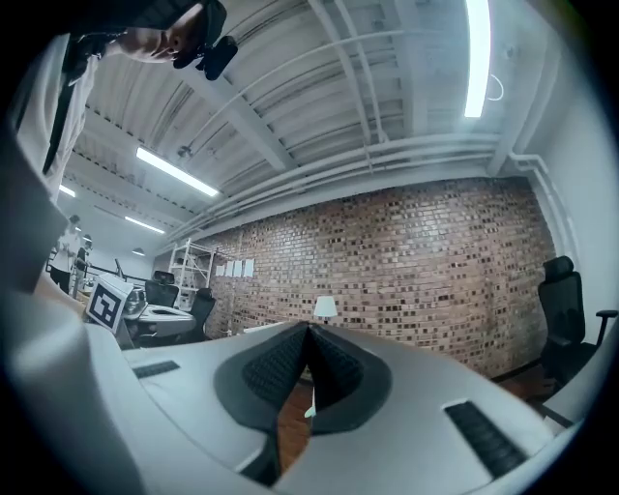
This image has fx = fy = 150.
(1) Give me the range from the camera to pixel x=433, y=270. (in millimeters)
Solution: 1130 millimeters
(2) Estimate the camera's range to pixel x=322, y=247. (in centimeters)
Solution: 172.5 centimeters
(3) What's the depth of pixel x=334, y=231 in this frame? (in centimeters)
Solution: 171.5 centimeters
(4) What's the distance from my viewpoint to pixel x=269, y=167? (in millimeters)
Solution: 1953 millimeters
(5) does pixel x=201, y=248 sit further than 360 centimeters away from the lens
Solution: no
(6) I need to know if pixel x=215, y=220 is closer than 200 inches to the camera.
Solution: yes
